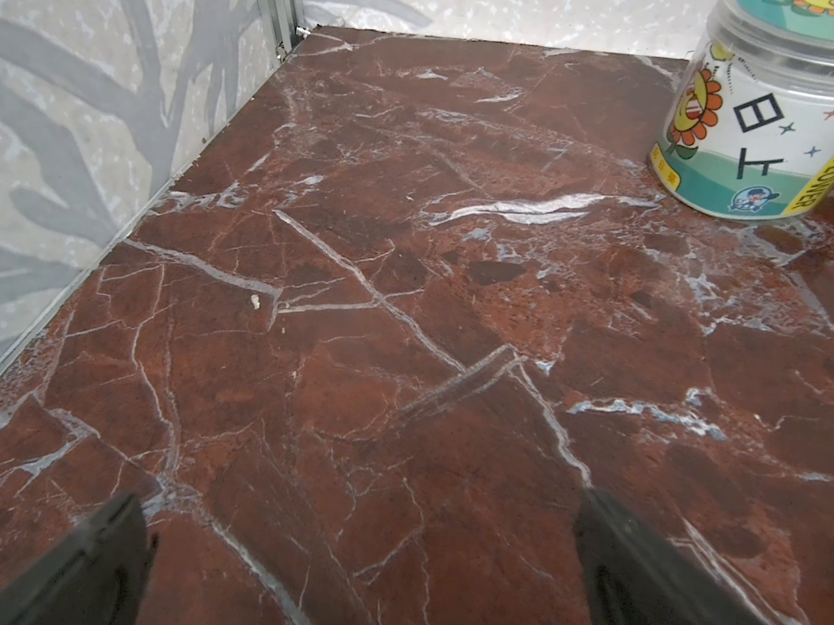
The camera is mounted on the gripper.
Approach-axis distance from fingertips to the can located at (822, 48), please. 12 centimeters.
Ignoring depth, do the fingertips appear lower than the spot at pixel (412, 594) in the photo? No.
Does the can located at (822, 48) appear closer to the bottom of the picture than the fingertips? No.
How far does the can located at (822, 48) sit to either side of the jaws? Right by 18 centimeters.
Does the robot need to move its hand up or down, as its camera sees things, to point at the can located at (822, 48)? Up.
